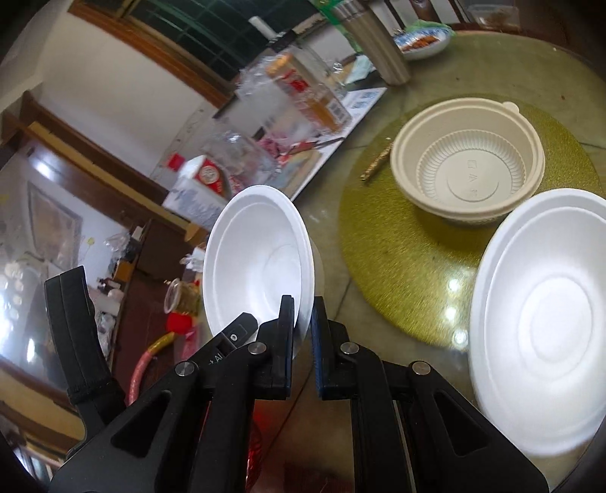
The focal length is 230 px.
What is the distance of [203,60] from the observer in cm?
107.9

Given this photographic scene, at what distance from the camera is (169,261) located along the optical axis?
1.252 meters

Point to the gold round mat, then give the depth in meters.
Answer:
(408, 265), 0.195 meters

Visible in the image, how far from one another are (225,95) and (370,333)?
1.535 metres

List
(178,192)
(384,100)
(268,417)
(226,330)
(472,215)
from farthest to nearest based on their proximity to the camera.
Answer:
1. (384,100)
2. (178,192)
3. (268,417)
4. (226,330)
5. (472,215)

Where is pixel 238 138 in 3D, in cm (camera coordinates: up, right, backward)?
(17.3, -9.8, -33.1)

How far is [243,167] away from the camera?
1.294 ft

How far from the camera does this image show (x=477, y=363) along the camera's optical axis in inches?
3.11

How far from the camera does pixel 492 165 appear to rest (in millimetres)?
161

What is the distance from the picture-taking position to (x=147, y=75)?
3.107ft

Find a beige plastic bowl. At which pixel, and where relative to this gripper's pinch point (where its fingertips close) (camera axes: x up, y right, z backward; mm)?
[467,159], offset (128, 172, -53)

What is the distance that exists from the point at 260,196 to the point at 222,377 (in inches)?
4.82

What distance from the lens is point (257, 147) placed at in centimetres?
34.8

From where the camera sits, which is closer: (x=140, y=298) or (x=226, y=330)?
(x=226, y=330)

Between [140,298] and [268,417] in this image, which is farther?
[140,298]

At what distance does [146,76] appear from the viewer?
0.944m

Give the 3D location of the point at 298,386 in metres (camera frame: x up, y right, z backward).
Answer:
(-0.157, -0.002, -0.233)

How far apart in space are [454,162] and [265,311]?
9.27 inches

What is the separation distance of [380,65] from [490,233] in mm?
351
